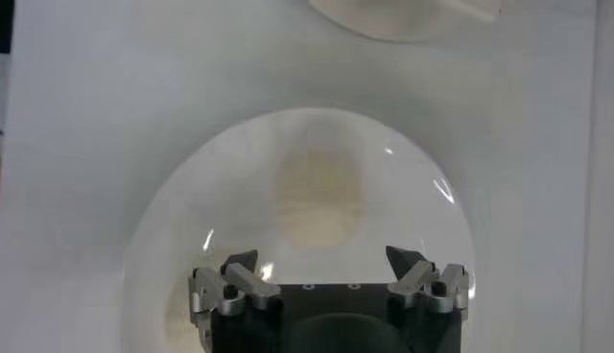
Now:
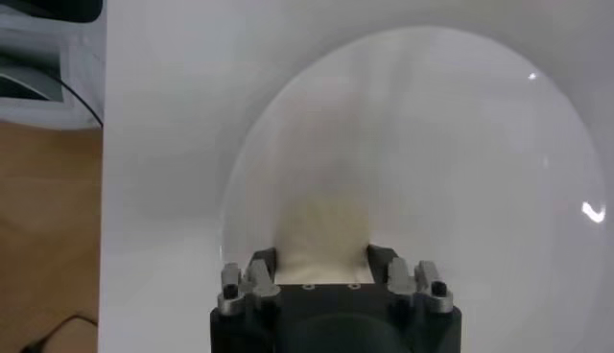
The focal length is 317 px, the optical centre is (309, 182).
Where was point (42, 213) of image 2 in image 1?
out of view
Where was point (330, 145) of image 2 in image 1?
[232, 208]
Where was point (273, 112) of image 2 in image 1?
[176, 180]
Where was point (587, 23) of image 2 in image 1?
[457, 102]
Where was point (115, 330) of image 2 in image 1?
out of view
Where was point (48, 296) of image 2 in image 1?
out of view
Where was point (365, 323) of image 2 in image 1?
on the gripper
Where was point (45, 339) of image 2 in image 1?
out of view
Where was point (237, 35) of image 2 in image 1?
[145, 107]
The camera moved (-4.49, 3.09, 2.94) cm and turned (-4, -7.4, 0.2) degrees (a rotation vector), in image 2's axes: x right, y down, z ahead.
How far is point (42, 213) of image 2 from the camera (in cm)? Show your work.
Match in image 1: out of view, so can't triangulate
Estimated depth ≈ 86.6 cm
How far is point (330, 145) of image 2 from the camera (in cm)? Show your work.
Match in image 1: (232, 208)
Lens distortion: small
Corrected for the turn = (232, 208) rotated by (4, 7.4, -0.2) degrees = (275, 186)
Shift in x = 275 - 330 = -55 px
Pixels from centre = 275 - 309 = -34 px
Depth = (focal length × move right - pixels from centre × move ahead) / shift = (317 × (-4.49) - (-34) × 2.94) / (-55) = (-1423.33 - (-99.96)) / (-55) = -1323.37 / (-55) = 24.1 cm
